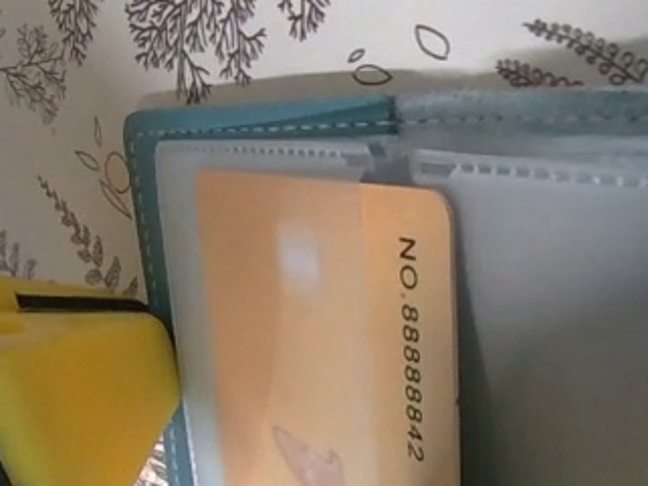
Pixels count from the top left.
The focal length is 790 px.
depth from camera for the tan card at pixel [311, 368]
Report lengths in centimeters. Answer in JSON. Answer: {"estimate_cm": 10.3}
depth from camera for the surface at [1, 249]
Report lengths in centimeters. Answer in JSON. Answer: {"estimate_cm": 18.4}
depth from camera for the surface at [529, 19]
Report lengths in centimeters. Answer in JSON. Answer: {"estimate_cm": 8.5}
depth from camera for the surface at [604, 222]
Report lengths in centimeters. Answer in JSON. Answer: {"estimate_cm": 7.1}
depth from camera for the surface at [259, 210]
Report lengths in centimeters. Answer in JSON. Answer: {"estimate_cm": 10.9}
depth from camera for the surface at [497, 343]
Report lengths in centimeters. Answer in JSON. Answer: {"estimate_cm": 8.0}
